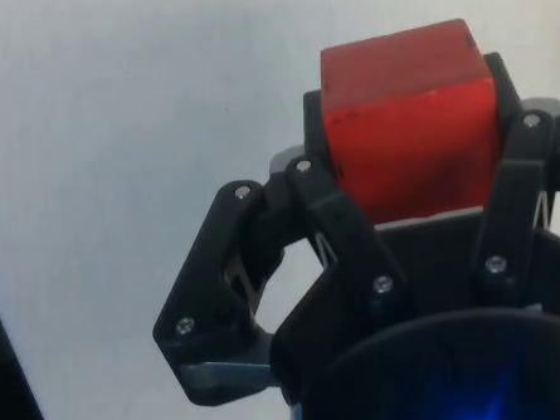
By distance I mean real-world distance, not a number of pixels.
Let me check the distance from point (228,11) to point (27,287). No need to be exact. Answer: Approximately 23 cm.
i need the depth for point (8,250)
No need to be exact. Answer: Approximately 48 cm.
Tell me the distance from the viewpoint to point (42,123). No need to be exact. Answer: Approximately 43 cm.
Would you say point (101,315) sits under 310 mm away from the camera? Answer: No.
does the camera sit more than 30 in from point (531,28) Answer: No.
